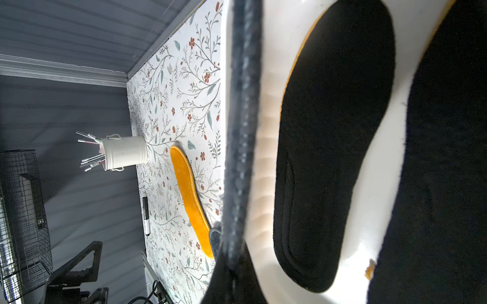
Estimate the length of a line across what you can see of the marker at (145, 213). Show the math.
Actual size ≈ 14.4 cm
Edge pixels: (144, 196), (147, 235)
Size in the image = √((147 - 144)² + (235 - 196)²) = 39 px
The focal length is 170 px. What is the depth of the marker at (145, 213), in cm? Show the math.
Distance = focal length · actual size / size in the image = 170 · 14.4 / 39 = 62.8 cm
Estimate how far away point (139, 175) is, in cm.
66.6
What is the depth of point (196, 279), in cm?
40.5
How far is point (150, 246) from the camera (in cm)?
67.8
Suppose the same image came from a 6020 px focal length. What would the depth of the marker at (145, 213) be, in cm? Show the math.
Distance = focal length · actual size / size in the image = 6020 · 14.4 / 39 = 2222.8 cm
